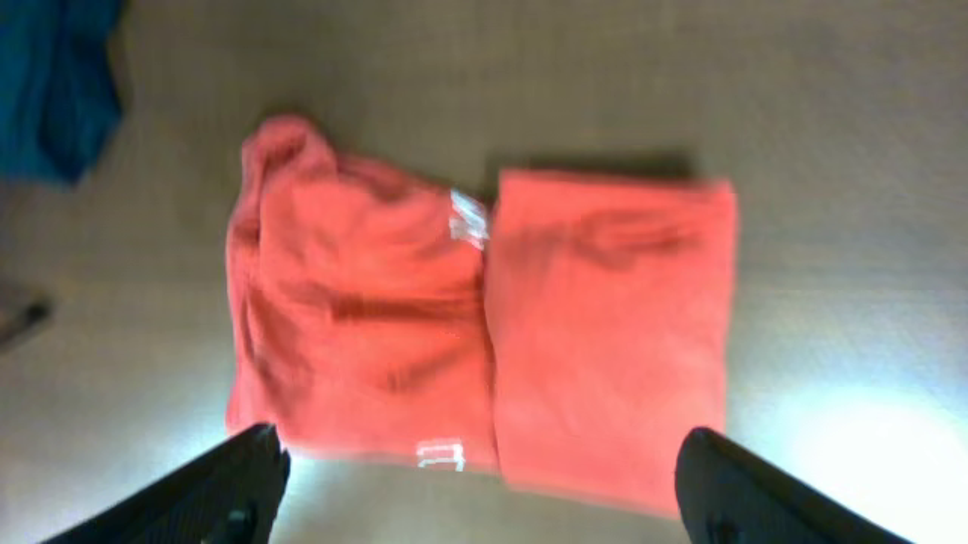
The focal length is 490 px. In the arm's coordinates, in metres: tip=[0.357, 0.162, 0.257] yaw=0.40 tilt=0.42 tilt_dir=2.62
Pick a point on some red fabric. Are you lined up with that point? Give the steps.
Red fabric: at (610, 277)
Going straight down, the gripper lands at: (574, 290)
Offset right in the image ≈ 0.023 m
Offset up in the image ≈ 0.010 m
Image right, in the arm's axes = (cos(yaw), sin(yaw)) = (cos(0.40), sin(0.40)) = (0.921, 0.389)
Image up, in the arm's axes = (-sin(yaw), cos(yaw)) = (-0.389, 0.921)
Move = offset right × image right + offset up × image up = 0.023 × (0.921, 0.389) + 0.010 × (-0.389, 0.921) = (0.017, 0.018) m
Target = tip + move = (0.357, 0.162) + (0.017, 0.018) = (0.374, 0.180) m
Length of the move = √(0.017² + 0.018²) = 0.025 m
Lined up (within 0.02 m)? 0.025 ≥ 0.02, so no
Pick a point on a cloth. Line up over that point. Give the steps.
Cloth: at (365, 370)
Going straight down, the gripper lands at: (574, 290)
Offset right in the image ≈ -0.163 m
Offset up in the image ≈ -0.074 m
Image right, in the arm's axes = (cos(yaw), sin(yaw)) = (cos(0.40), sin(0.40)) = (0.921, 0.389)
Image up, in the arm's axes = (-sin(yaw), cos(yaw)) = (-0.389, 0.921)
Move = offset right × image right + offset up × image up = -0.163 × (0.921, 0.389) + (-0.074) × (-0.389, 0.921) = (-0.121, -0.132) m
Target = tip + move = (0.357, 0.162) + (-0.121, -0.132) = (0.236, 0.030) m
Length of the move = √((-0.121)² + (-0.132)²) = 0.179 m
Lined up to begin with (within 0.02 m)? 0.179 ≥ 0.02, so no
